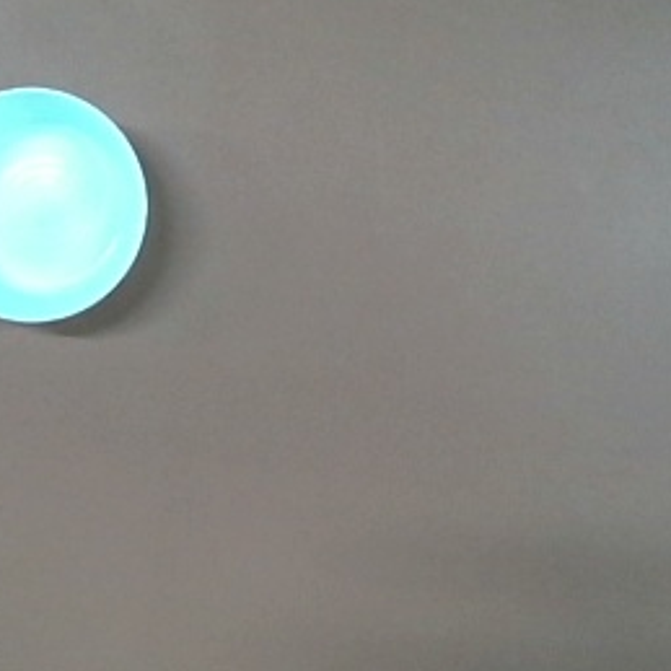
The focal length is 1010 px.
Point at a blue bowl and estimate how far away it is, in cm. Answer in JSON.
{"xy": [29, 200], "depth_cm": 55.9}
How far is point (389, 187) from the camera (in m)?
0.553
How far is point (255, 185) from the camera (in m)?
0.556
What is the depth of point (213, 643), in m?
0.575
